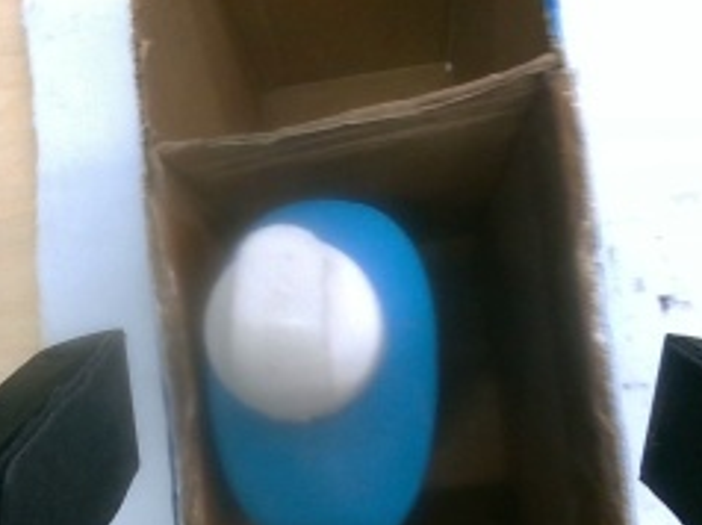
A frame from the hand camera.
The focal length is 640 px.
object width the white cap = 3.0 cm
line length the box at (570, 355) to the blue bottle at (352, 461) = 5.9 cm
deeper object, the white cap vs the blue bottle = The blue bottle
